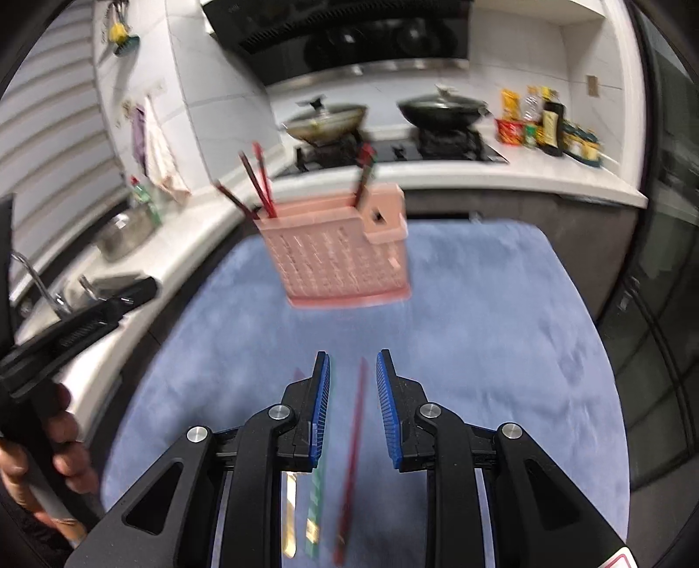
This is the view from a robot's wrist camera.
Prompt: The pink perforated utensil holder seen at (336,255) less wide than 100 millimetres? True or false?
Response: False.

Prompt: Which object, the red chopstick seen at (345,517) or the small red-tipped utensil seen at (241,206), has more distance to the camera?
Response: The small red-tipped utensil is deeper.

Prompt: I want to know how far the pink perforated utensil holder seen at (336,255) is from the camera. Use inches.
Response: Close to 13.3 inches.

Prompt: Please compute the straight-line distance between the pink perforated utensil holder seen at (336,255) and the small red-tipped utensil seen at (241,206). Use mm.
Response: 136 millimetres or so.

